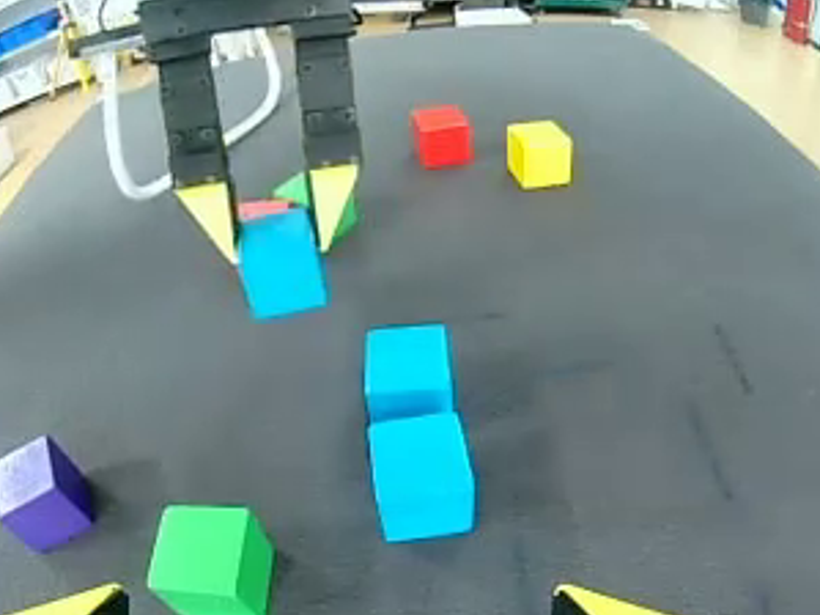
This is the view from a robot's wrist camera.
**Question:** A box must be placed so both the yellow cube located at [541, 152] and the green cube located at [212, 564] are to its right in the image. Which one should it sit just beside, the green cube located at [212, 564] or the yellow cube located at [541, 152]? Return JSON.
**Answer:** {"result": "the green cube"}

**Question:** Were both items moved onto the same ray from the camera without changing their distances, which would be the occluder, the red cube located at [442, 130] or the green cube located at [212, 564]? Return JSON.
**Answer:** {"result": "the green cube"}

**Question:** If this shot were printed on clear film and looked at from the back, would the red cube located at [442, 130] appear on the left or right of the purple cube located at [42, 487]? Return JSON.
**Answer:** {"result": "left"}

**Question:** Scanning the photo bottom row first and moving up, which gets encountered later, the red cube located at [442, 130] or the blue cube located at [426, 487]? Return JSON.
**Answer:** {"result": "the red cube"}

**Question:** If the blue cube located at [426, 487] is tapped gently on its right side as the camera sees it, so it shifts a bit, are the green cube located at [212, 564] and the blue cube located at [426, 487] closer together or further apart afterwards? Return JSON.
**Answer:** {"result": "closer together"}

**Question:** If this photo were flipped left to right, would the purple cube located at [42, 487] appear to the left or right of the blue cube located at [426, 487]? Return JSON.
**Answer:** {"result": "right"}

